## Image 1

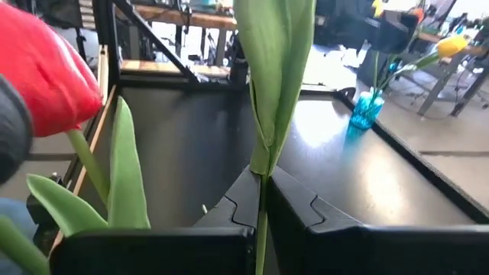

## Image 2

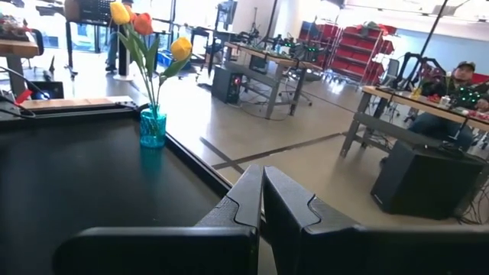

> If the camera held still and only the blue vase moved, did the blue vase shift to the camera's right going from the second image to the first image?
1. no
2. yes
2
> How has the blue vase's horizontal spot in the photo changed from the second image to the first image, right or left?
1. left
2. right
2
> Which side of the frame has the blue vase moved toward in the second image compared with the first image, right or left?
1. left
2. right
1
